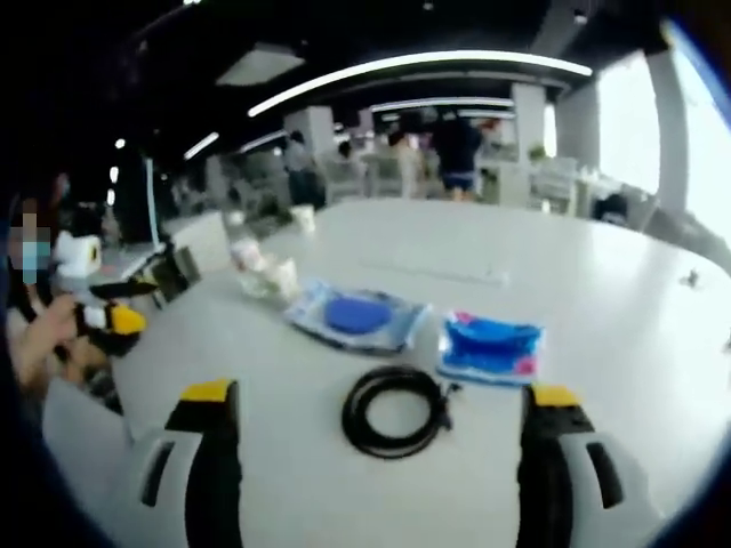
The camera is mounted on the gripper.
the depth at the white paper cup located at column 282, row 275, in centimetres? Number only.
39.8
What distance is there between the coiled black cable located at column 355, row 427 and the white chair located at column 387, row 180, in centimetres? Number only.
270.3
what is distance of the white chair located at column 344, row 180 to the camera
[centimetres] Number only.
282.6
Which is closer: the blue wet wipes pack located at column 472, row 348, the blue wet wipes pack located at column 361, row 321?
blue wet wipes pack located at column 472, row 348
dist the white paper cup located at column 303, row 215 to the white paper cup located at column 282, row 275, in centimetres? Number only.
40.6
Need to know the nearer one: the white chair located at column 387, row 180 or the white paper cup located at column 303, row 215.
white paper cup
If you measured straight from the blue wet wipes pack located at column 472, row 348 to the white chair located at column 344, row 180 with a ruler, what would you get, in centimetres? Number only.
290.4
